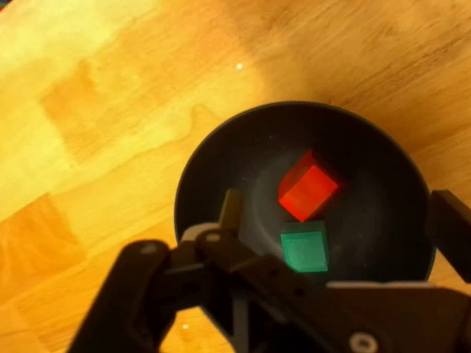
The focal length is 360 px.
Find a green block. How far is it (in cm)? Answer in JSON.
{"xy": [305, 251], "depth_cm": 27.0}
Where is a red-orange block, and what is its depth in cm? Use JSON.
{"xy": [308, 192], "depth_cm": 24.3}
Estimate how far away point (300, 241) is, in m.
0.269
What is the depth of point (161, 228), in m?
0.323
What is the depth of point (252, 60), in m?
0.268
